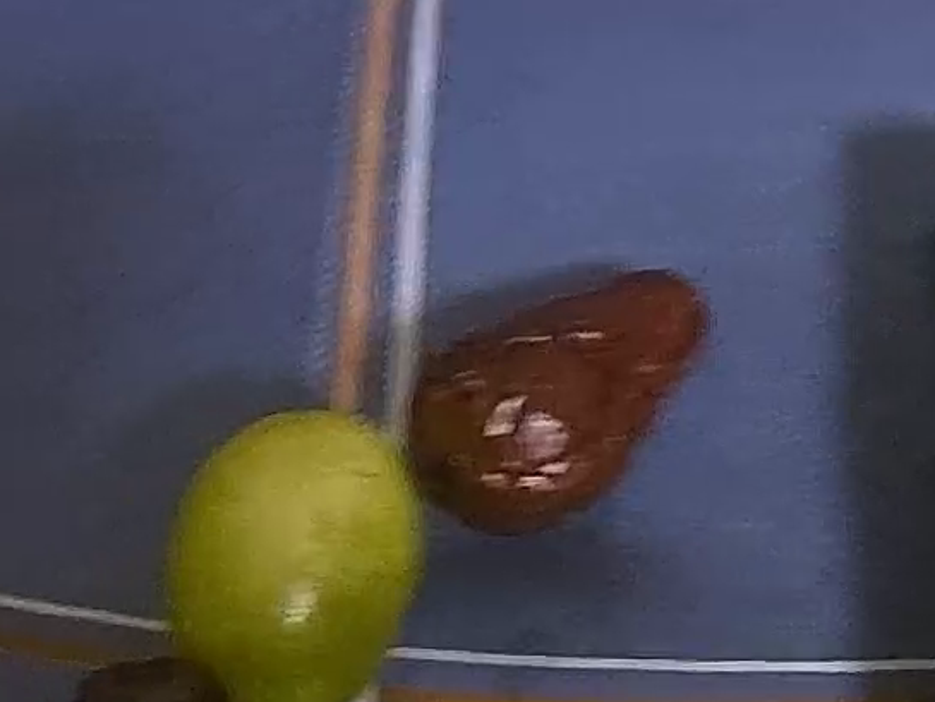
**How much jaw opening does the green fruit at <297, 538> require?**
1.7in

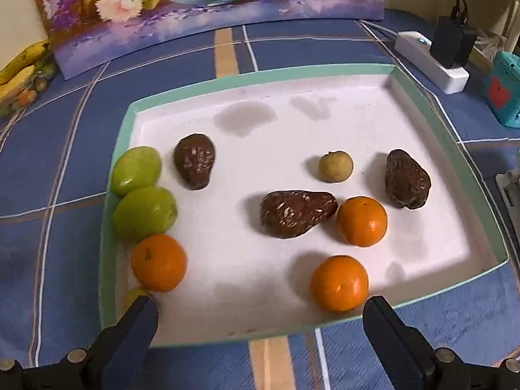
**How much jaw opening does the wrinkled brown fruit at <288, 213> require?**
1.2in

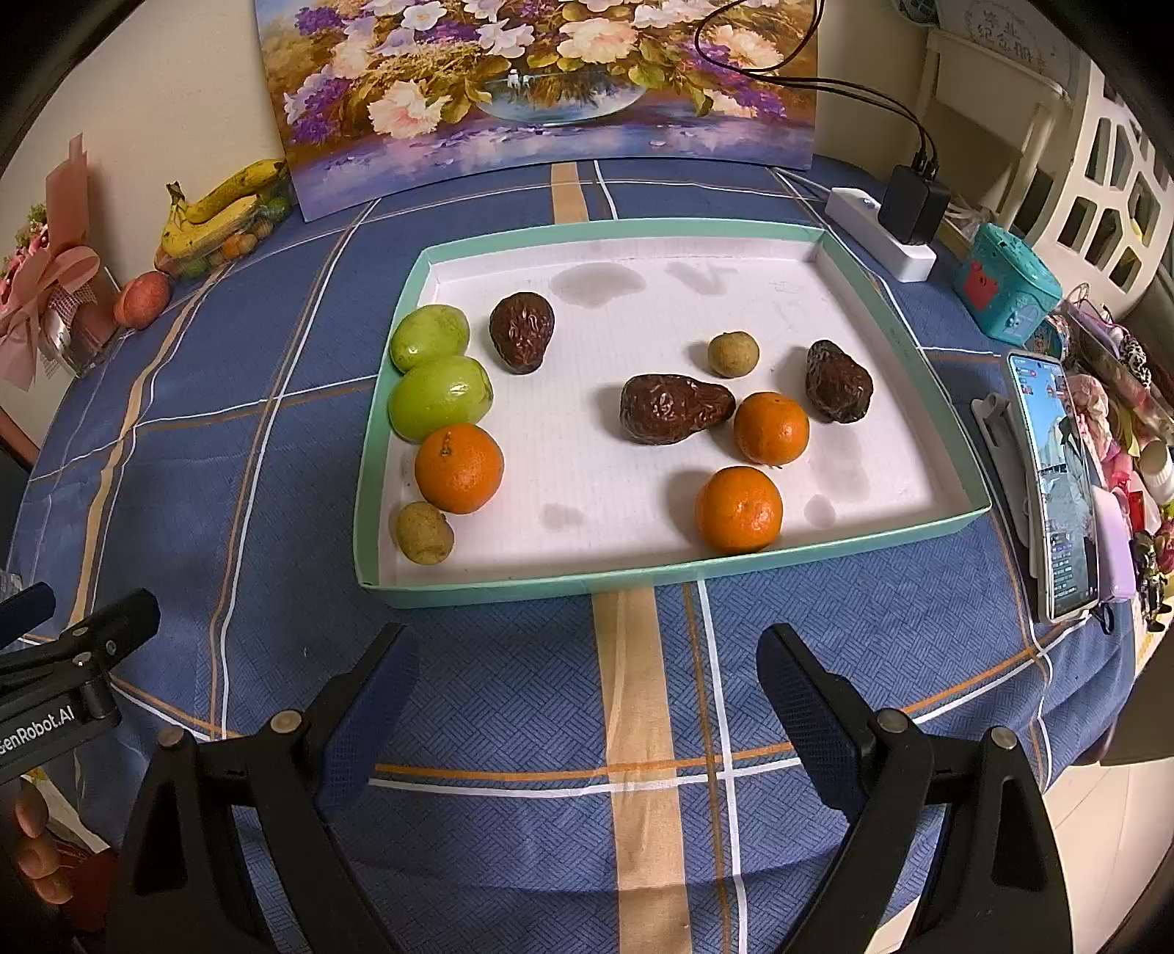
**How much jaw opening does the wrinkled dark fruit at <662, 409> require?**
1.2in

